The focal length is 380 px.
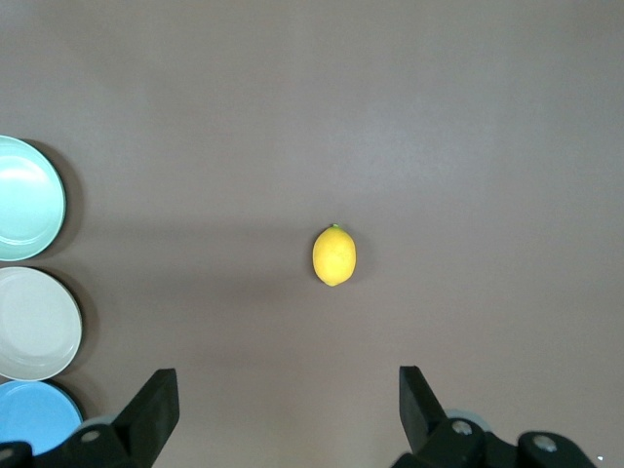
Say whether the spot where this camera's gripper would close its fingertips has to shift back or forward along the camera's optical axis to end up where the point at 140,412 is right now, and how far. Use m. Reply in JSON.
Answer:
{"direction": "back", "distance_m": 0.046}

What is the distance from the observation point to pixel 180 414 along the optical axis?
0.652 m

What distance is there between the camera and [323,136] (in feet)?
1.891

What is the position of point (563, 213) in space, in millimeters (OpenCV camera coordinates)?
(385, -35, 580)

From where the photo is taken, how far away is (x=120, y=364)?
0.644m

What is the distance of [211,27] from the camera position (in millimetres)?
559

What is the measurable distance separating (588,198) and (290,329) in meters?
0.511

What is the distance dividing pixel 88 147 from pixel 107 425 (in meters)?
0.598

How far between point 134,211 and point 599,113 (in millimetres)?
729

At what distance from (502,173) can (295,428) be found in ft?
1.779

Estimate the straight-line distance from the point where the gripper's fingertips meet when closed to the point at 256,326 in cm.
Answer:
48.0

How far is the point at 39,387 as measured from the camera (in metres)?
0.625

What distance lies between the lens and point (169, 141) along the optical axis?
587mm

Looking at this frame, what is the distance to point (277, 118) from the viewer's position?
575 millimetres

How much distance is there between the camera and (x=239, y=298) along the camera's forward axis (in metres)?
0.621

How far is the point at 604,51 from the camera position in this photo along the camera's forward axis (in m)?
0.540

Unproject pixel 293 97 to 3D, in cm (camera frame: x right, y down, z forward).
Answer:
(-3.1, -20.8, 57.0)

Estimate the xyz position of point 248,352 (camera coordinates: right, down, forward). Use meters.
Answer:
(-0.112, 0.197, 0.634)

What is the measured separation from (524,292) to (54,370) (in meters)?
0.784

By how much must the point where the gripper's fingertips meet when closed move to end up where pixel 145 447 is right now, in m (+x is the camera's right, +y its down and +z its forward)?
(-0.044, 0.008, -0.043)

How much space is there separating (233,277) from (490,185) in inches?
16.95

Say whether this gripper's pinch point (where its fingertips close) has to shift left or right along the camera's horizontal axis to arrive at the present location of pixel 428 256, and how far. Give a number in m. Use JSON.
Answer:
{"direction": "right", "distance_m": 0.192}
